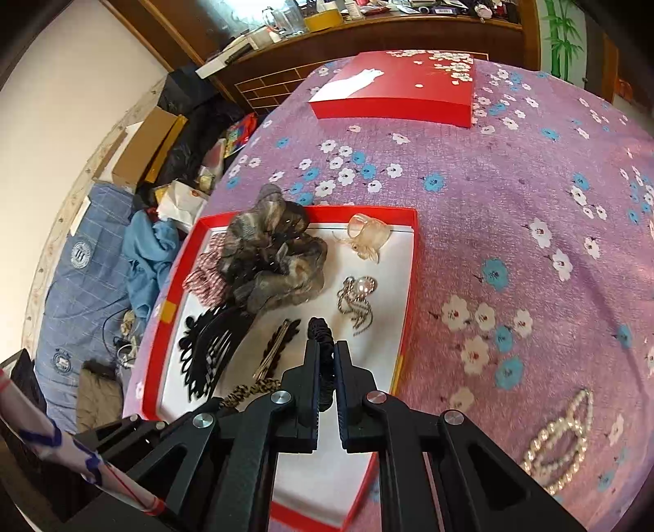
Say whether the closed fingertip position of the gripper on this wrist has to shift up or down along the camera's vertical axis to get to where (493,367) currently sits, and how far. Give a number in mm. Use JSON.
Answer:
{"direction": "down", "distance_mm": 25}

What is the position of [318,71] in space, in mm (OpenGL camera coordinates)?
(-10, 475, -419)

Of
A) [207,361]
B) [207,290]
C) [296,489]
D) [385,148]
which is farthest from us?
[385,148]

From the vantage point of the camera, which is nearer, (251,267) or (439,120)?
(251,267)

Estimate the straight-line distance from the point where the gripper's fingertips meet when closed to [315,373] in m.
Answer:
0.03

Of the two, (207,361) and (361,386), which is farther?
(207,361)

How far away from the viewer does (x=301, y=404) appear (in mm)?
77

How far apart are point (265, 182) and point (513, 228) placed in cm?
30.0

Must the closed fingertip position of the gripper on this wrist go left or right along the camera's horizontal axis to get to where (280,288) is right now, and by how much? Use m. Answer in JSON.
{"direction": "left", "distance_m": 0.034}

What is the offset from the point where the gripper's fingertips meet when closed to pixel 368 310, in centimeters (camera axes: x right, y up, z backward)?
(3.5, 1.5, -6.5)

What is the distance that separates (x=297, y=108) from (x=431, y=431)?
472 mm

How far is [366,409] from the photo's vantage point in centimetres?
7.2

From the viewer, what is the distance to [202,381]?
20.2 centimetres

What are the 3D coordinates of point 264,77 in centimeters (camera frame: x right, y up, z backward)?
(-22.3, 77.8, -70.0)

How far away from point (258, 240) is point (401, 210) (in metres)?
0.12

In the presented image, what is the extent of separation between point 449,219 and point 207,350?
0.25 m

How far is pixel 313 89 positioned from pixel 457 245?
1.354ft

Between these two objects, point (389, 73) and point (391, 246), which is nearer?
point (391, 246)

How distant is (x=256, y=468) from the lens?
46mm

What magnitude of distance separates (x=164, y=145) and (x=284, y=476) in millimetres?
1086

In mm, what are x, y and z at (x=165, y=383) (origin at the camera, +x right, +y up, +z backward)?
(-196, -125, -250)

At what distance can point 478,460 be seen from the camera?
0.05 m

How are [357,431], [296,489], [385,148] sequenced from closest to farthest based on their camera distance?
1. [357,431]
2. [296,489]
3. [385,148]

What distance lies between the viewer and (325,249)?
209mm

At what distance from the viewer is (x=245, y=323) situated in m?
0.22

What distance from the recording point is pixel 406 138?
254 mm

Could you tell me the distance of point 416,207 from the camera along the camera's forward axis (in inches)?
8.59
